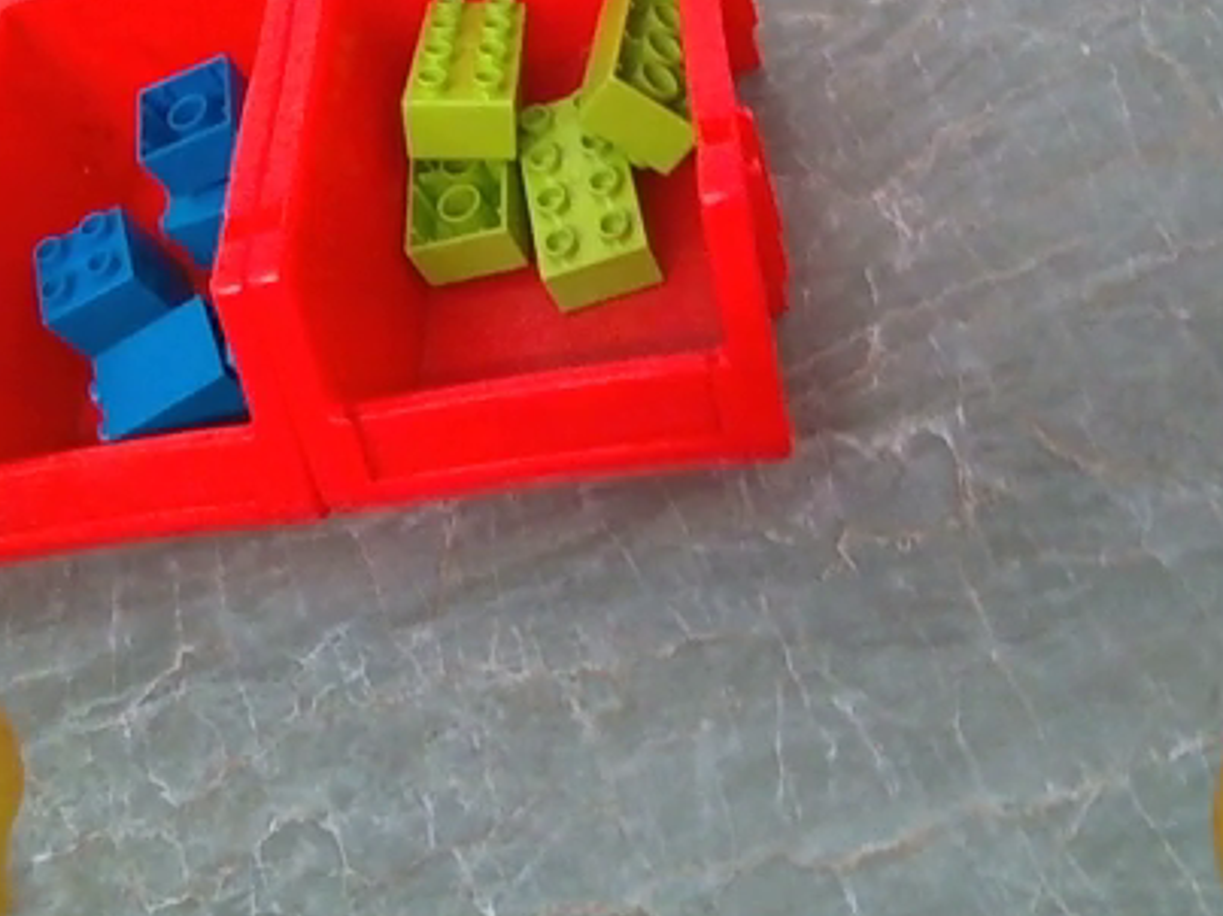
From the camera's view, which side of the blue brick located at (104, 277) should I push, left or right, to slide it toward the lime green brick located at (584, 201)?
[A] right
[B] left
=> B
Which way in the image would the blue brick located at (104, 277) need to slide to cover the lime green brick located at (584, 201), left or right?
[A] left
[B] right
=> B
